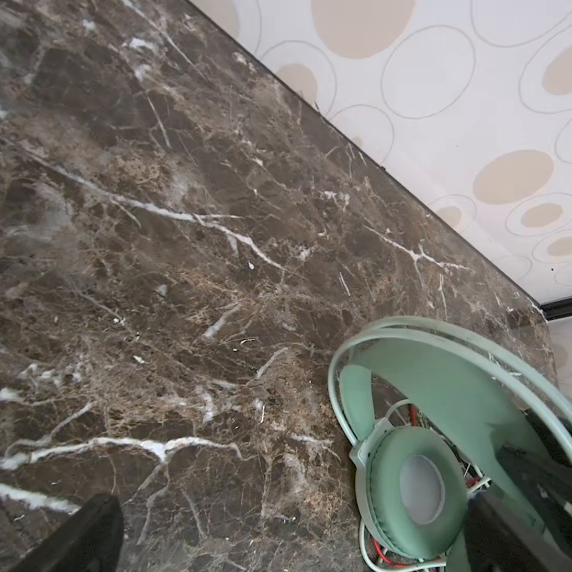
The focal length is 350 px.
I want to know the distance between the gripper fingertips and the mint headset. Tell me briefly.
The mint headset lies roughly 15.1 cm from the fingertips.
